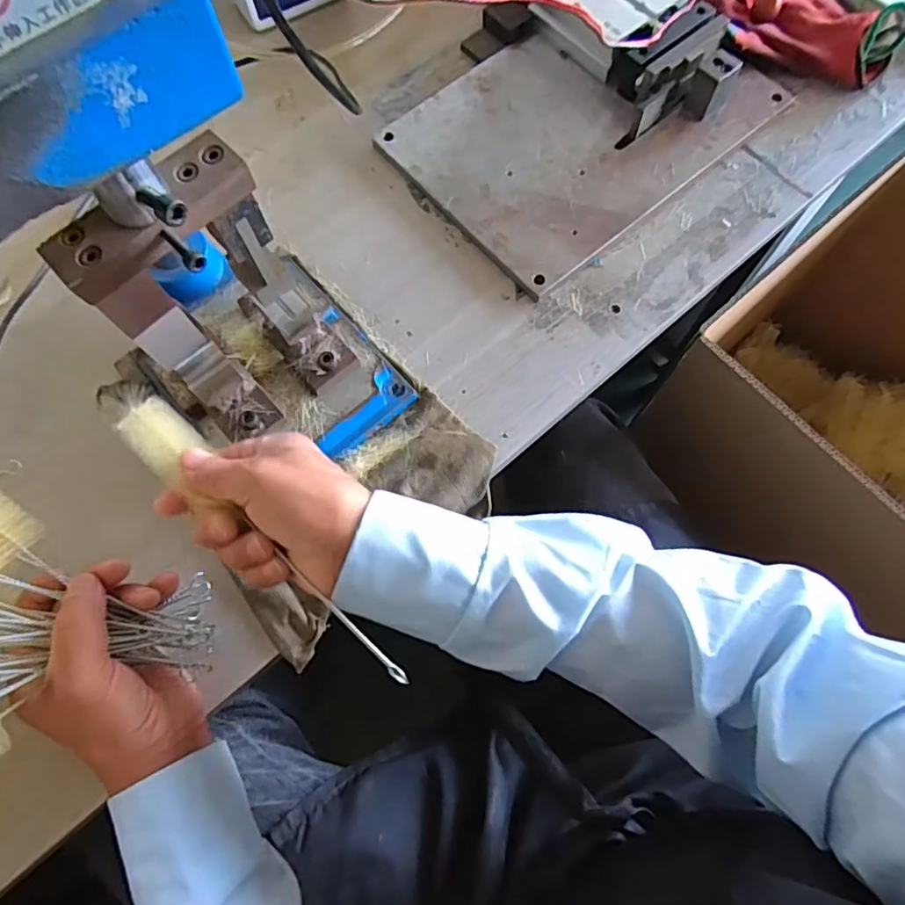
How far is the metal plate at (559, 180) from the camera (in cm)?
52.7
